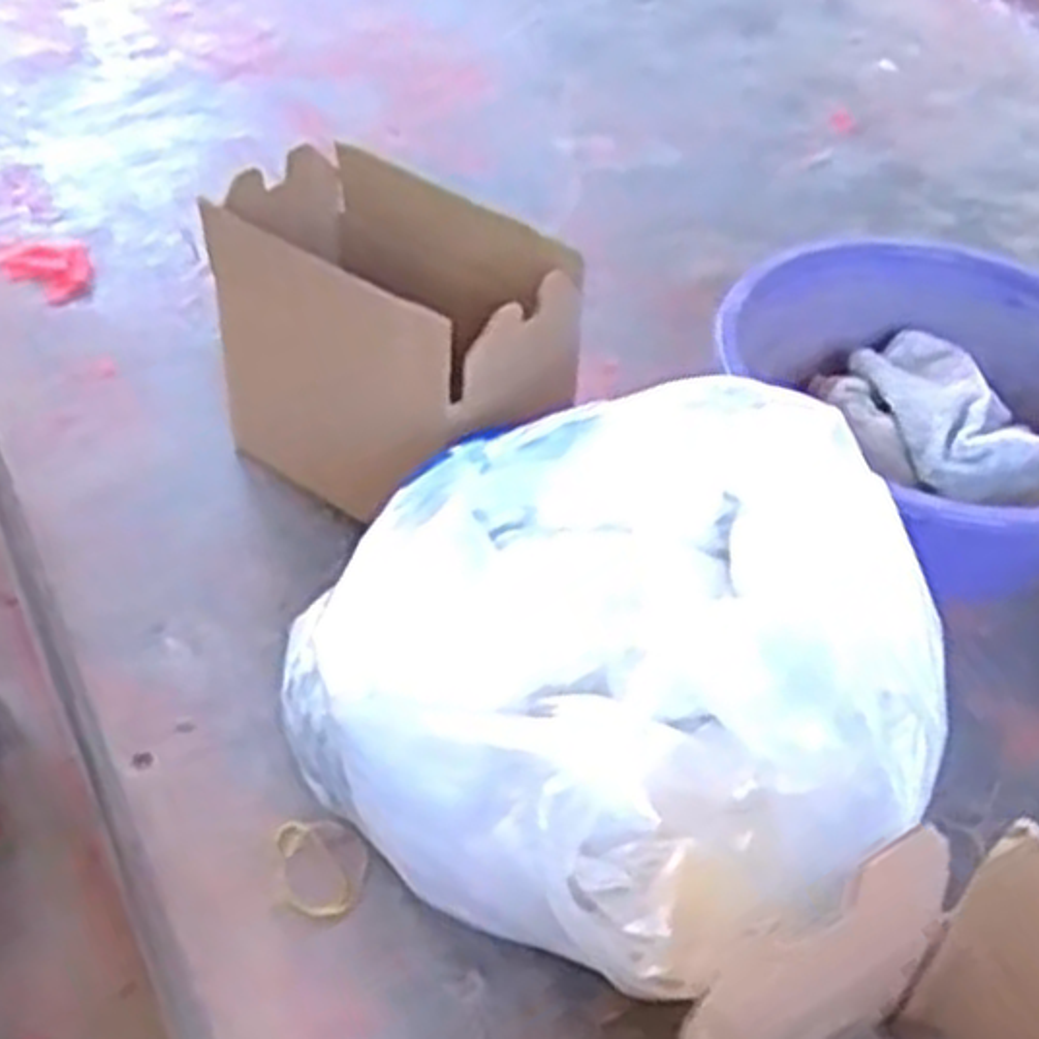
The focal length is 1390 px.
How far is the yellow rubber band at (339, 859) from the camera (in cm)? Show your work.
Edges: (321, 819), (321, 920)
Real size ≈ 5.0 cm
Size in the image = 920 - 819 = 101 px
Depth = focal length · real size / size in the image = 1390 · 5.0 / 101 = 68.8 cm
